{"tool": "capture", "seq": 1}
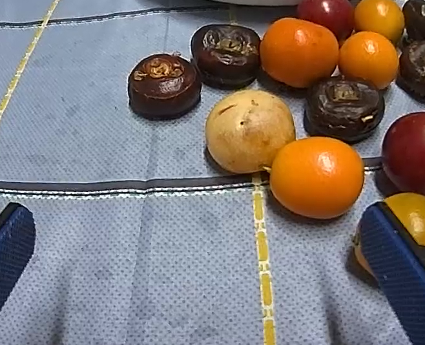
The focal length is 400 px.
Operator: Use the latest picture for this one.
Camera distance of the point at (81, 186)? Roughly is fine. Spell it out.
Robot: twenty centimetres
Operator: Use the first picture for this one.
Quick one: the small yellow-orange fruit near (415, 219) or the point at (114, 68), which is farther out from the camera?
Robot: the point at (114, 68)
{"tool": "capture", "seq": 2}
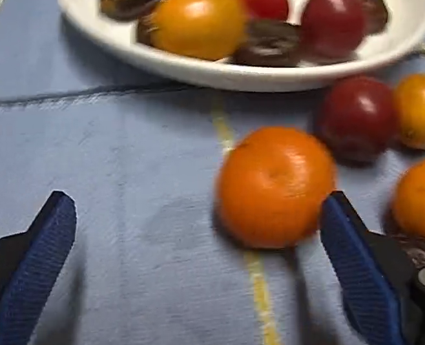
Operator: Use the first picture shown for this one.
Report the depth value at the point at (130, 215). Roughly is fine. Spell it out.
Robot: eighteen centimetres
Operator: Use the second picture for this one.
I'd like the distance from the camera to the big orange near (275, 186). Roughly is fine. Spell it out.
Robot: fourteen centimetres
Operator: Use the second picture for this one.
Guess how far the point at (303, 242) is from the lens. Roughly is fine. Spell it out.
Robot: sixteen centimetres
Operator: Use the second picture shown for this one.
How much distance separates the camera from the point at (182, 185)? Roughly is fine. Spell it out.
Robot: eighteen centimetres
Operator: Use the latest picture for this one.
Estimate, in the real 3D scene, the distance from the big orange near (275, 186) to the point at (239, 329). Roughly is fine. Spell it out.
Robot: six centimetres
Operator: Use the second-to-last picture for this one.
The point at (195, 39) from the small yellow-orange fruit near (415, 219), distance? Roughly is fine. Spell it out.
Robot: sixteen centimetres
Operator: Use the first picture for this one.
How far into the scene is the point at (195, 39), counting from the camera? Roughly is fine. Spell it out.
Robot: twenty-three centimetres
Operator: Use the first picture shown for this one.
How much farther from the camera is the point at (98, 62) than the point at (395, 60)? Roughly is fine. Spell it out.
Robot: five centimetres
